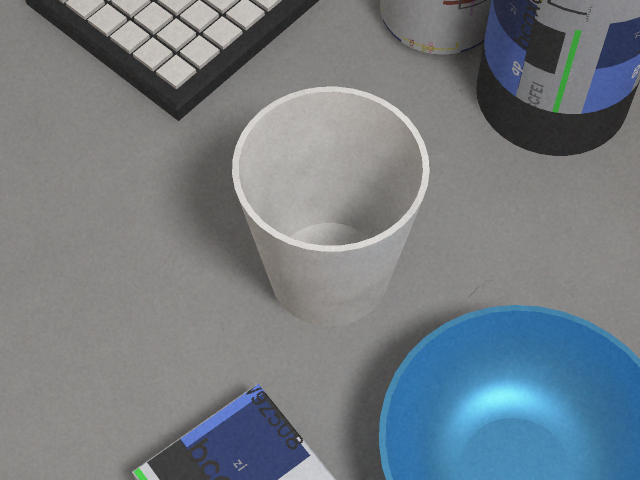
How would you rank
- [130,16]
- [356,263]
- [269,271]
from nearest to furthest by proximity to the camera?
[356,263]
[269,271]
[130,16]

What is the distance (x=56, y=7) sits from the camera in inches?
27.62

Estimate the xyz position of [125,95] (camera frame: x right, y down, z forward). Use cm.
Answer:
(-11.2, -8.3, 68.7)

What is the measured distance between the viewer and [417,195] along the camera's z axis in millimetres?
532

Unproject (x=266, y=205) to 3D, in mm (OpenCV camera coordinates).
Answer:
(-27, -17, 594)

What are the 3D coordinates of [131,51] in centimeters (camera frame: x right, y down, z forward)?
(-10.8, -10.8, 68.4)

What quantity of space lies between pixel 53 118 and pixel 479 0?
0.819 ft

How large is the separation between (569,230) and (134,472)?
264 millimetres

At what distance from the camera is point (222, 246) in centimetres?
63.7

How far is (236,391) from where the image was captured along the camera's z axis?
595 mm

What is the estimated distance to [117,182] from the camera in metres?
0.657

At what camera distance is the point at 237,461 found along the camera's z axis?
1.809ft

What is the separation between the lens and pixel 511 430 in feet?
1.905

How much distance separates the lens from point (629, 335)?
2.003ft

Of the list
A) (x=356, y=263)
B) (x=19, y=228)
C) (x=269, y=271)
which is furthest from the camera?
(x=19, y=228)

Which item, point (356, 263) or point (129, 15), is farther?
point (129, 15)

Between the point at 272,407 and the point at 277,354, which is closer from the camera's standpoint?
the point at 272,407

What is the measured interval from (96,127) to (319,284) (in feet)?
0.634

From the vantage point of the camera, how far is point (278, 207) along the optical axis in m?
0.608

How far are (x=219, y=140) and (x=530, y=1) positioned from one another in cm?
19.5

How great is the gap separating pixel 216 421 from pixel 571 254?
8.34 inches

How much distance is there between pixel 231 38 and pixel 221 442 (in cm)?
24.8
